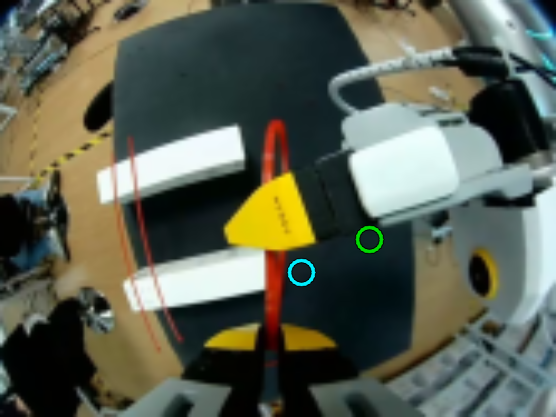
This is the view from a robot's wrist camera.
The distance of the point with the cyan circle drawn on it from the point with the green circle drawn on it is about 0.184m.
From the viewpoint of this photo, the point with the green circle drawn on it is 0.499m away.
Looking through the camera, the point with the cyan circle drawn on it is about 0.476m away.
